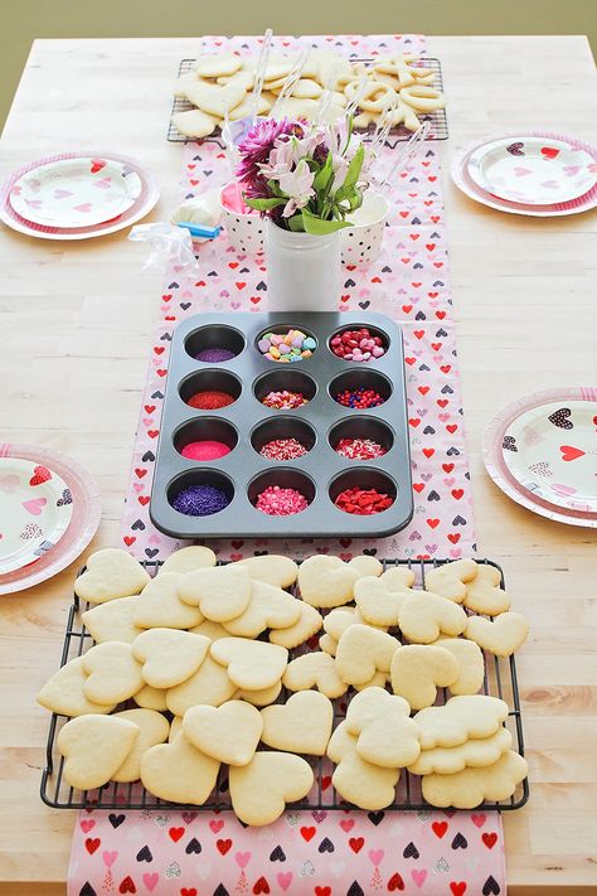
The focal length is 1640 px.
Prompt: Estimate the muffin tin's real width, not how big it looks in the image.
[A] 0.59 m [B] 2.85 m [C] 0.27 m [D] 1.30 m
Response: [C]

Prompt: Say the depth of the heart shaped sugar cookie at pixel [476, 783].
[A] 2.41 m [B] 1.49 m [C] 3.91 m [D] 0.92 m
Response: [B]

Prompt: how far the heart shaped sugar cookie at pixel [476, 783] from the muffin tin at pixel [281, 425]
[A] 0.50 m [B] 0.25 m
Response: [A]

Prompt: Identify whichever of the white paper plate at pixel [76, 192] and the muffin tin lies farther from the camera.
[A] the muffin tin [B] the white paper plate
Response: [B]

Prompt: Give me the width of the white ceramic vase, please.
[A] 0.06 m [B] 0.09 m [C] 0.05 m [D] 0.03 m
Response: [B]

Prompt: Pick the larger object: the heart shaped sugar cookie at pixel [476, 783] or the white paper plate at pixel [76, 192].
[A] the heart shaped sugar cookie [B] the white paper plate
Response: [B]

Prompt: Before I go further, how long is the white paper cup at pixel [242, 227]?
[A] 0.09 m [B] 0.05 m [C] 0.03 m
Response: [A]

